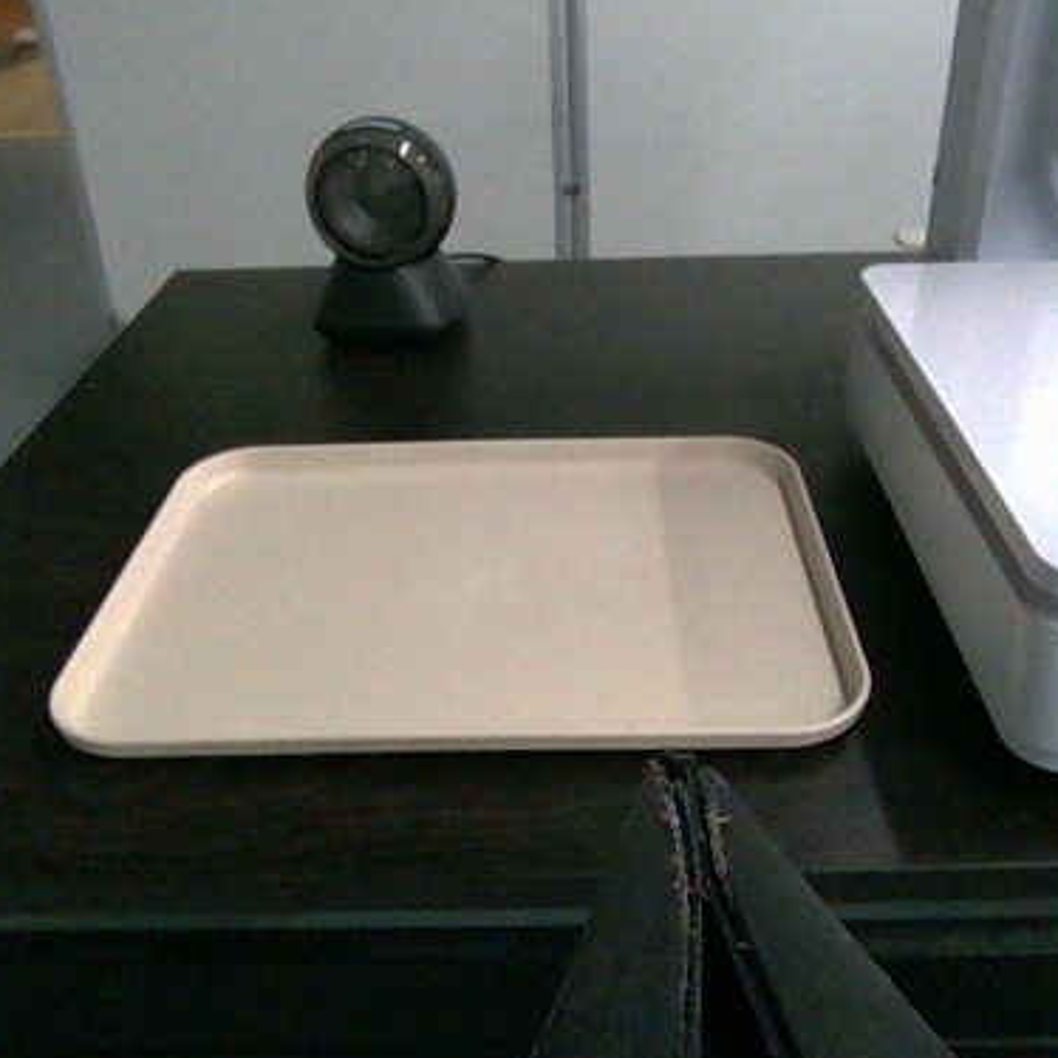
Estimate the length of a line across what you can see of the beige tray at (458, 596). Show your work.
Real size ≈ 30.2 cm
Endpoints: (104, 600), (837, 592)
Apparent size = √((837 − 104)² + (600 − 592)²) = 733 px
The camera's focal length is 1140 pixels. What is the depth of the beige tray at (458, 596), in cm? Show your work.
Distance from the camera = focal length × real size / apparent size = 1140 × 30.2 / 733 = 47.0 cm
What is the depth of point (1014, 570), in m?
0.366
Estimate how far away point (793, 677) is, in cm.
43.0
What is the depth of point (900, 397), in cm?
48.8
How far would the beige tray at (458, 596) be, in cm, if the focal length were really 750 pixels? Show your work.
Distance from the camera = focal length × real size / apparent size = 750 × 30.2 / 733 = 30.9 cm
